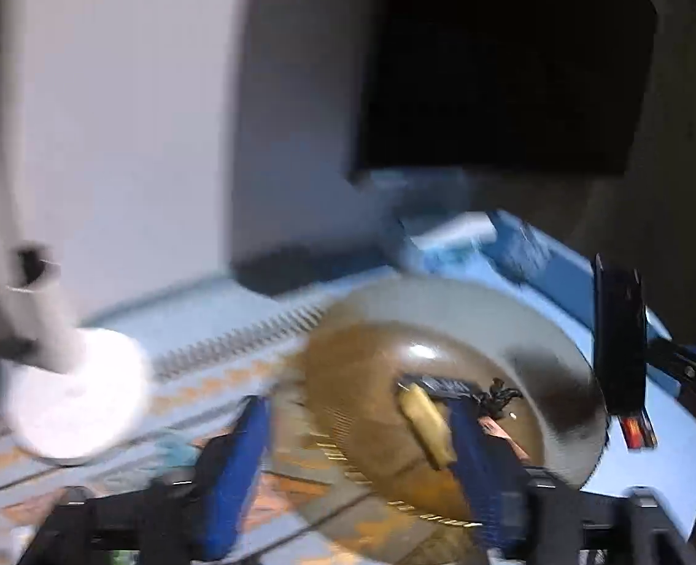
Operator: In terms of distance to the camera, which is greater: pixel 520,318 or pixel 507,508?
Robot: Pixel 520,318.
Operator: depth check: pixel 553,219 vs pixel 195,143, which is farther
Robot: Pixel 553,219.
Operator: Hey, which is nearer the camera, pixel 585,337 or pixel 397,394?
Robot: Pixel 397,394.
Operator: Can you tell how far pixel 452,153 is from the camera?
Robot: 403 millimeters.
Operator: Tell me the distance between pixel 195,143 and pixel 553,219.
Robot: 954 millimeters.
